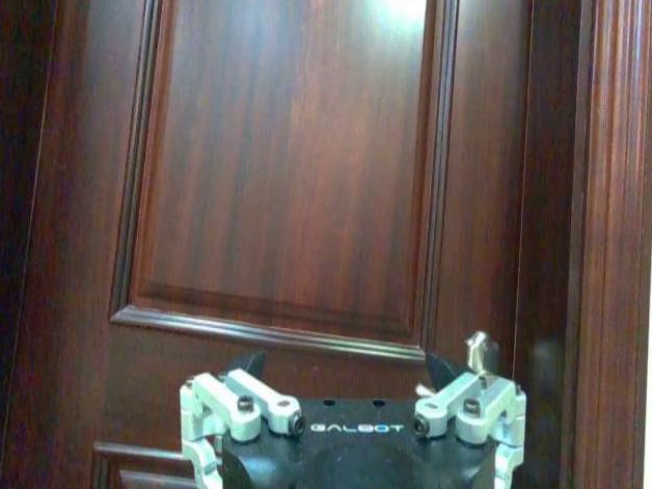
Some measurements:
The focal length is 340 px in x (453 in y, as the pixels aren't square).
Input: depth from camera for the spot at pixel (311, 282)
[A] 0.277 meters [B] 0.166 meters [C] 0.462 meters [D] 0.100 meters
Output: [C] 0.462 meters
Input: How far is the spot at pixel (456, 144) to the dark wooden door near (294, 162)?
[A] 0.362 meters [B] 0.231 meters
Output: [B] 0.231 meters
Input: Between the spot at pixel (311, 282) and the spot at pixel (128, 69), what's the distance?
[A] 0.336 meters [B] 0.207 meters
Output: [A] 0.336 meters
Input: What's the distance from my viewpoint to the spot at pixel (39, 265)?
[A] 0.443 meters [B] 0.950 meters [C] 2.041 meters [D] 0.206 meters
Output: [A] 0.443 meters
